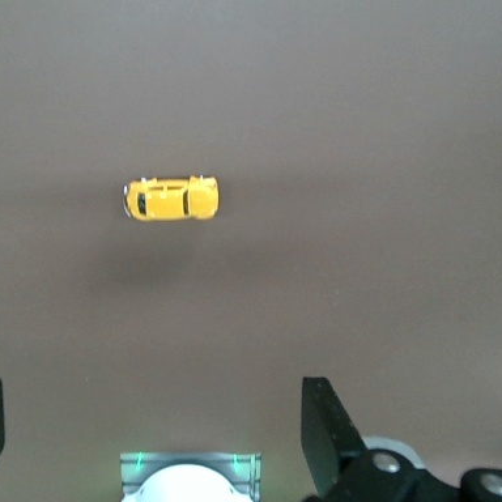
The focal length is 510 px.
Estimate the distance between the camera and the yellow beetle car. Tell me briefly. Maybe 56.7 cm.
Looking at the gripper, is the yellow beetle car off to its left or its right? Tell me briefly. My answer: left.
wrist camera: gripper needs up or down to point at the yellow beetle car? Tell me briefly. Looks like up.
